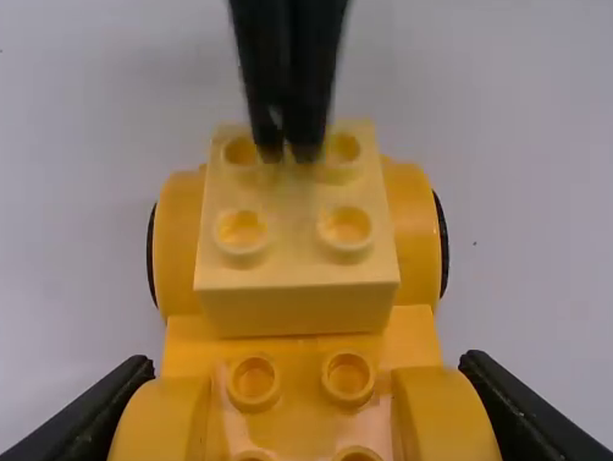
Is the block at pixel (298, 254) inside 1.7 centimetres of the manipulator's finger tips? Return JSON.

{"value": false}

